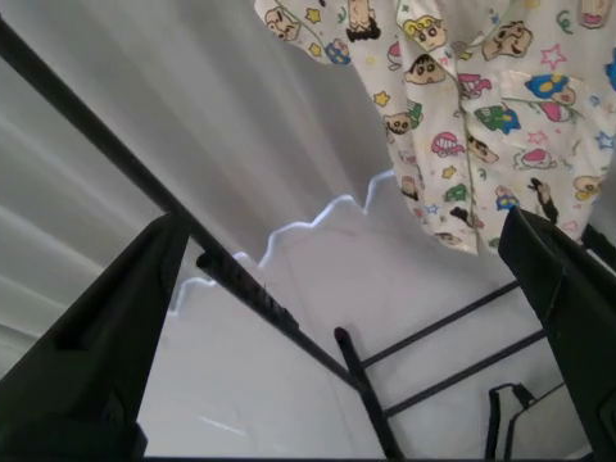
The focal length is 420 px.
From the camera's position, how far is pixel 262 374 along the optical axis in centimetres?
120.4

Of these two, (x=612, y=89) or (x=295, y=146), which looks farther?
(x=295, y=146)

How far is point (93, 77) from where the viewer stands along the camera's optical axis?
896 mm

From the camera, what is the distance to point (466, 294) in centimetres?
110.9

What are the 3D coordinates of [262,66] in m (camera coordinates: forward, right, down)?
(1.012, -0.111, -0.403)

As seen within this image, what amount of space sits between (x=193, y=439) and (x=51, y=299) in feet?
1.915

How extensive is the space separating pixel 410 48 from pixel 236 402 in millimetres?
1053

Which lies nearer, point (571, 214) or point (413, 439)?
point (571, 214)

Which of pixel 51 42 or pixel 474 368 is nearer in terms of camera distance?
pixel 51 42

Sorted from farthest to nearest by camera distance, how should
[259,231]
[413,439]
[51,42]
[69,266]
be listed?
[259,231], [69,266], [413,439], [51,42]

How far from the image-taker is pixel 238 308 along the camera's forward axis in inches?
53.22

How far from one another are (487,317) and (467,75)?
77.1 cm

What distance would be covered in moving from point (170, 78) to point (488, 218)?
2.494 ft

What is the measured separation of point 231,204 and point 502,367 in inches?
34.12

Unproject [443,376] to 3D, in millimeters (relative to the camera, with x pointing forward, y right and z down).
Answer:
(1020, 338, 364)

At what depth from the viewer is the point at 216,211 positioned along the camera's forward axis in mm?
1266

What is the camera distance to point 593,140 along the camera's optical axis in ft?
1.402

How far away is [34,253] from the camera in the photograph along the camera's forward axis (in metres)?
1.109

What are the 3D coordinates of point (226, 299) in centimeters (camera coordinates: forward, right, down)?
(139.0, -27.3, 23.2)

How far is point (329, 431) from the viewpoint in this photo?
1055 mm

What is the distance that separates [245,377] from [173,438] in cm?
27.0

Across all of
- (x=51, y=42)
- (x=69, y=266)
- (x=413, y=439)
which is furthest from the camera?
(x=69, y=266)

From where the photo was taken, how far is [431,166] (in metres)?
0.606
